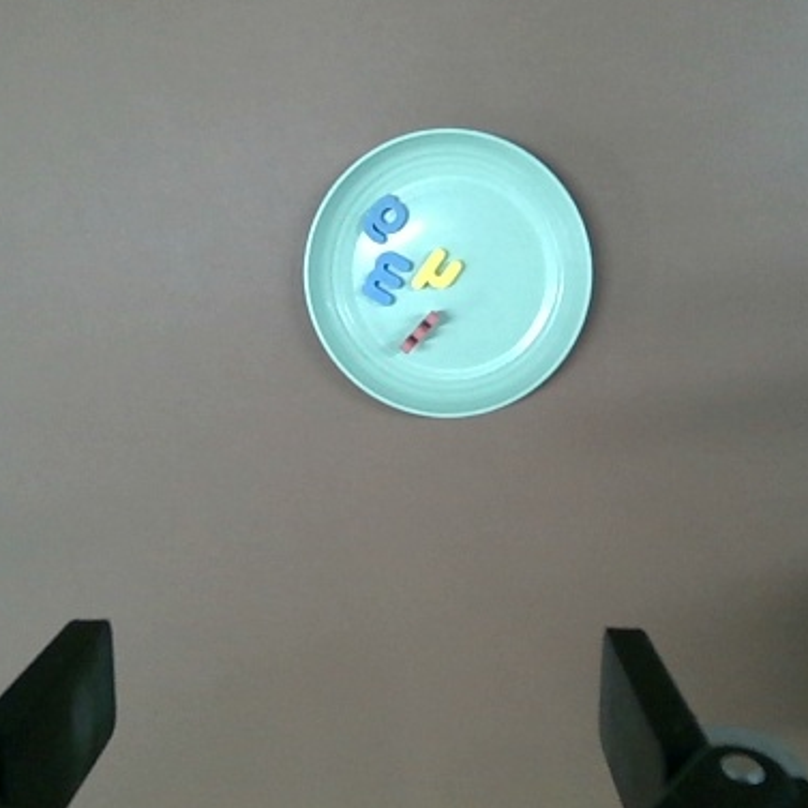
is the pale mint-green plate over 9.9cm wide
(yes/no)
yes
